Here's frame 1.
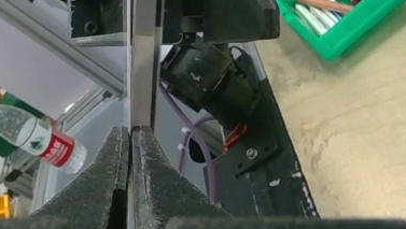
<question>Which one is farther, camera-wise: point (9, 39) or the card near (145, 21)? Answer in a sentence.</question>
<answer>Point (9, 39) sits farther back.</answer>
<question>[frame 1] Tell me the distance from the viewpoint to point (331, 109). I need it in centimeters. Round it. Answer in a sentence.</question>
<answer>Point (331, 109) sits about 56 centimeters away.</answer>
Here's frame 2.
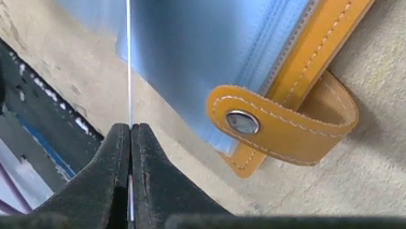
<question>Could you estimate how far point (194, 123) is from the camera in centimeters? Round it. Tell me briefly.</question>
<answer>18 centimeters, roughly.</answer>
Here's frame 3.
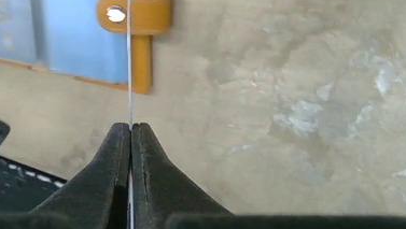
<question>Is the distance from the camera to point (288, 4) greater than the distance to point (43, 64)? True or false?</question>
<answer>false</answer>
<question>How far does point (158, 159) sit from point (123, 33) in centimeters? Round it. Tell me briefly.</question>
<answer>Estimated: 17 centimeters.</answer>
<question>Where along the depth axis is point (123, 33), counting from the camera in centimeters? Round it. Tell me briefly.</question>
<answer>26 centimeters or so.</answer>
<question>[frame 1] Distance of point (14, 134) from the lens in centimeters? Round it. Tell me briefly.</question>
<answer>Estimated at 85 centimeters.</answer>
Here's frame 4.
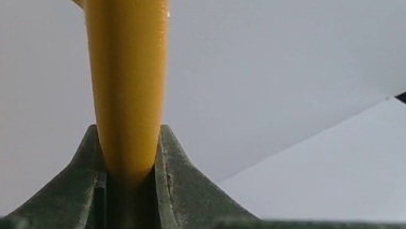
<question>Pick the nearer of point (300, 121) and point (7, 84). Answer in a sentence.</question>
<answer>The closer one is point (7, 84).</answer>
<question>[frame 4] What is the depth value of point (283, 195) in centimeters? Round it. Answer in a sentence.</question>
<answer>That's 84 centimeters.</answer>
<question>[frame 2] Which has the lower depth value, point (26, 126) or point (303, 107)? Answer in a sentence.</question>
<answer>It looks like point (303, 107) is nearer.</answer>
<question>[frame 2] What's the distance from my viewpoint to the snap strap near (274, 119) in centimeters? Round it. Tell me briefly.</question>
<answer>Estimated at 13 centimeters.</answer>
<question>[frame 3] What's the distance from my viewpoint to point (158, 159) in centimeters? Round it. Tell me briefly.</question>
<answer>Looks like 11 centimeters.</answer>
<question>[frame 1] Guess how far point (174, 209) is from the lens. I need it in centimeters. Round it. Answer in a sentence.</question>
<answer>It's about 8 centimeters away.</answer>
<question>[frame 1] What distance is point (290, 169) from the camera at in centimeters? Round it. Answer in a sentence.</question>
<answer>Its depth is about 55 centimeters.</answer>
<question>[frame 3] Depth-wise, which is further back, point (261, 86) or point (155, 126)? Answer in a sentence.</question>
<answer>Point (155, 126) is the farther one.</answer>
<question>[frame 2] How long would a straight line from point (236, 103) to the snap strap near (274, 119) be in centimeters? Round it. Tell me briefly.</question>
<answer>About 1 centimeter apart.</answer>
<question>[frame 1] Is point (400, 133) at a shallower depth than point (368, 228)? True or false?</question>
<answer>false</answer>
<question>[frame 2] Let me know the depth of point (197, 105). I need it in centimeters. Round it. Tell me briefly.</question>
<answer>Estimated at 18 centimeters.</answer>
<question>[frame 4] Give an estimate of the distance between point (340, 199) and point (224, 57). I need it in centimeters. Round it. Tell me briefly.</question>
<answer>About 30 centimeters, straight-line.</answer>
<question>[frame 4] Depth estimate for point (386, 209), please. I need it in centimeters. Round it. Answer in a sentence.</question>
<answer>The camera is 79 centimeters from point (386, 209).</answer>
